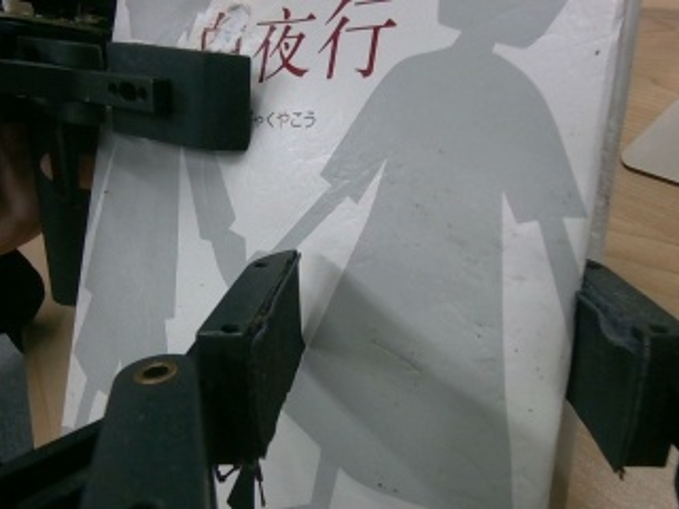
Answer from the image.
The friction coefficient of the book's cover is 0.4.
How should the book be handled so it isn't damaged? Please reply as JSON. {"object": "book", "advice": ["grip it gently but firmly across its thickness", "keep it closed while lifting", "avoid scraping the worn cover"]}
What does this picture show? It shows a close view of a Japanese book with a grey-and-white cover, with black gripper parts around it over a light wood-look surface.
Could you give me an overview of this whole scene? A worn book with grey silhouettes of figures and red Japanese characters on its pale cover fills most of the view. Black gripper parts reach in from the left and right edges, with one jaw in front of the cover. A light wood-look surface shows behind the book.
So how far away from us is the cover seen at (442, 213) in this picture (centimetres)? Roughly 9.0 cm.
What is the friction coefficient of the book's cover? 0.4
